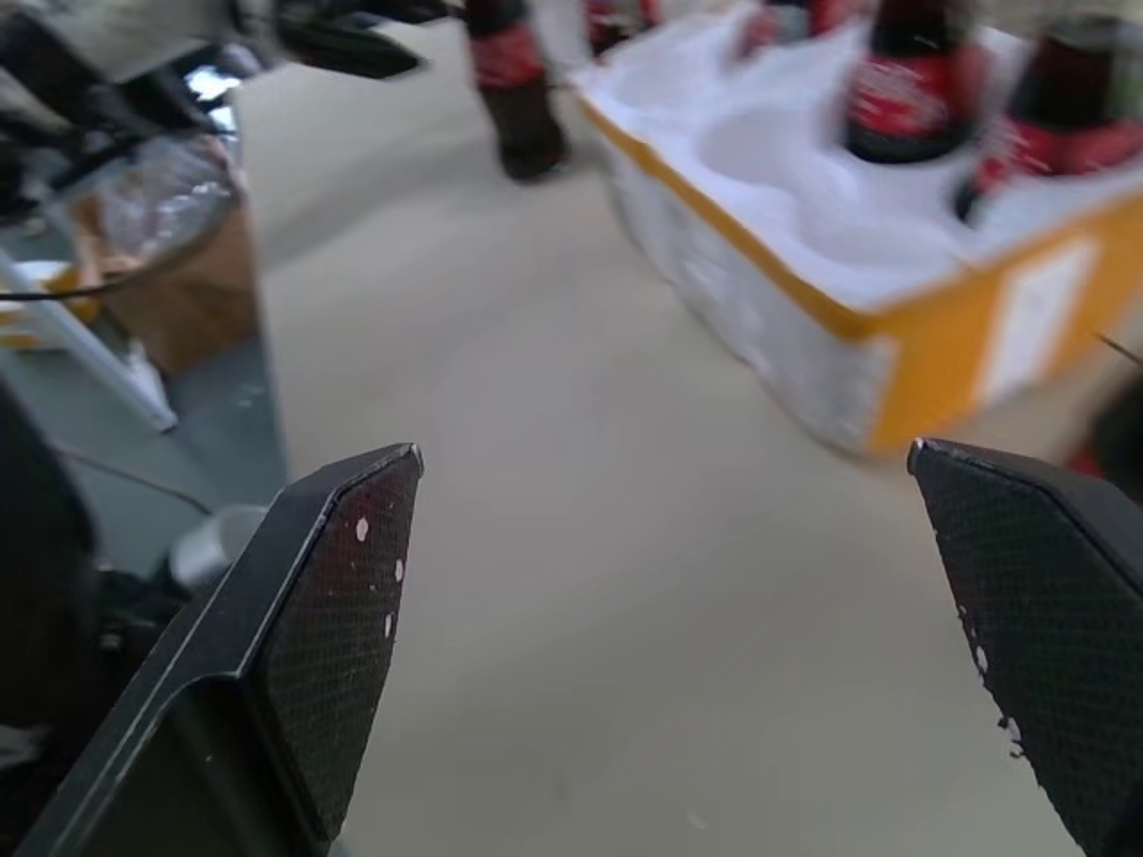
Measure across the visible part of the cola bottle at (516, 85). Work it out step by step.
Actual size ~ 4.5 cm
Edge pixels: (483, 96), (546, 76)
Size in the image = sqrt((546 - 483)**2 + (96 - 76)**2) = 66 px
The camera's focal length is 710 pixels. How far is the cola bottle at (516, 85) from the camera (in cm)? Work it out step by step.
Depth = focal length * actual size / size in the image = 710 * 4.5 / 66 = 48.4 cm
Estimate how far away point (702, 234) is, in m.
0.318
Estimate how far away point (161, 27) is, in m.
0.425
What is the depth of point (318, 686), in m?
0.067
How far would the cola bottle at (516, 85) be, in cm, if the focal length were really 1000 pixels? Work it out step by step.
Depth = focal length * actual size / size in the image = 1000 * 4.5 / 66 = 68.2 cm
